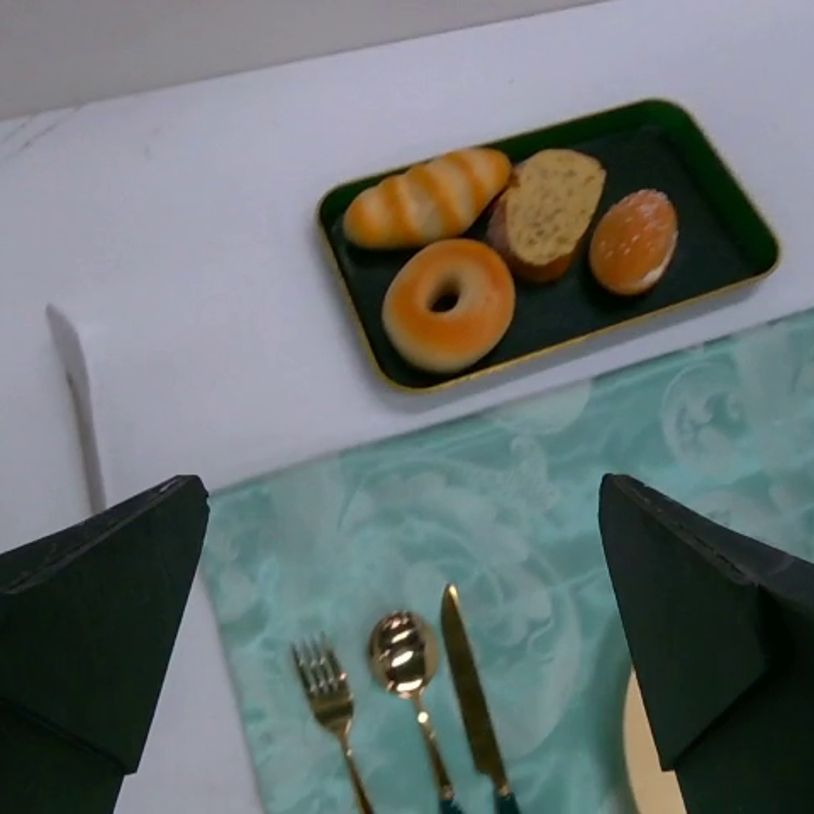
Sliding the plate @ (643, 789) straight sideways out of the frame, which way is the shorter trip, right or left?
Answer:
Right
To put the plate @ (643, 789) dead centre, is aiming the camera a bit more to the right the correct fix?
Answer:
Yes
